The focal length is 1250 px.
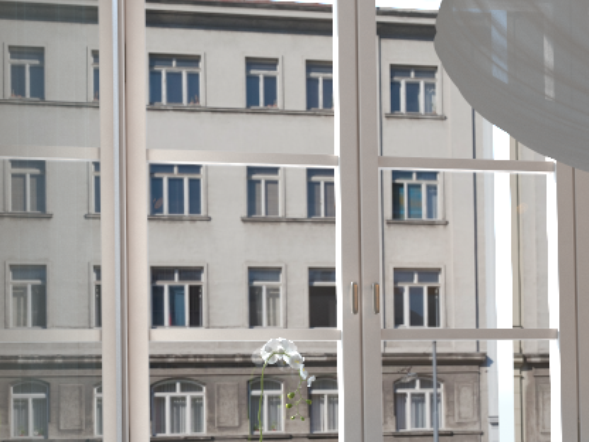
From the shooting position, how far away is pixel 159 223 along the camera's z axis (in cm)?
6164

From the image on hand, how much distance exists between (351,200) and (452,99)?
55795 millimetres

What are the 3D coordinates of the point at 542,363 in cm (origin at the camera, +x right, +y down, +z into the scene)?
(1080, 615, 5367)

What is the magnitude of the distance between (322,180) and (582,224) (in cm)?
5635

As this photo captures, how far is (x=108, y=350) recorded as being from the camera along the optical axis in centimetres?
231

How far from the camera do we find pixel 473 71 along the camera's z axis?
160cm

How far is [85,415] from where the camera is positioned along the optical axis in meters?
1.52

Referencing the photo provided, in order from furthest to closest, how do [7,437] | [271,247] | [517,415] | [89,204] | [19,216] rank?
[271,247]
[517,415]
[89,204]
[19,216]
[7,437]

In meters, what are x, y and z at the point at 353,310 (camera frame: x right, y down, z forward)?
(0.17, 0.27, 3.75)

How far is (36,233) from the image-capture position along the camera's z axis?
915 mm

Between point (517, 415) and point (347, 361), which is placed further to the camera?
point (517, 415)

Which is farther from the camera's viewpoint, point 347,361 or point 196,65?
point 196,65

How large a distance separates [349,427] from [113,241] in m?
1.26

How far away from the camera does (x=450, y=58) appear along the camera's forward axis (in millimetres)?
1661

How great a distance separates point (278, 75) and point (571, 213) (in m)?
57.7

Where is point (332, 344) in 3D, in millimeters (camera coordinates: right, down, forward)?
(1742, 5816, 59000)

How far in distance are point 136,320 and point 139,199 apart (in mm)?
357

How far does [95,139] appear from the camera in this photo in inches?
75.5

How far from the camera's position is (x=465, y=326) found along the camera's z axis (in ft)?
188

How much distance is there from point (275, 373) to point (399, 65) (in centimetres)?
1557

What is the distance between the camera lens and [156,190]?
6186cm

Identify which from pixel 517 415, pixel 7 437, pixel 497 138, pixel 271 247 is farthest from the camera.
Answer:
pixel 271 247

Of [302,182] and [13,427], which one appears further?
[302,182]
